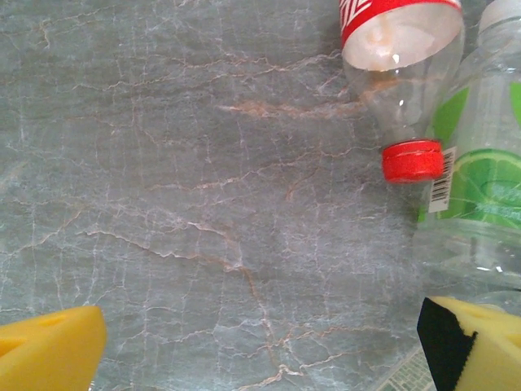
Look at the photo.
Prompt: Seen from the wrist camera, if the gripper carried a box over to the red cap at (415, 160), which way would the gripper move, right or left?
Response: Right

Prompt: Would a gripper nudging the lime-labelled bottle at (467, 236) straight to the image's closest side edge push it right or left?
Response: Right

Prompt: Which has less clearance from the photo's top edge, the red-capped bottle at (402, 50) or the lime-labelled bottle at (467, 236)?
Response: The red-capped bottle

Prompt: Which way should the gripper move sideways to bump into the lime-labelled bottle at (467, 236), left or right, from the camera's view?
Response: Right

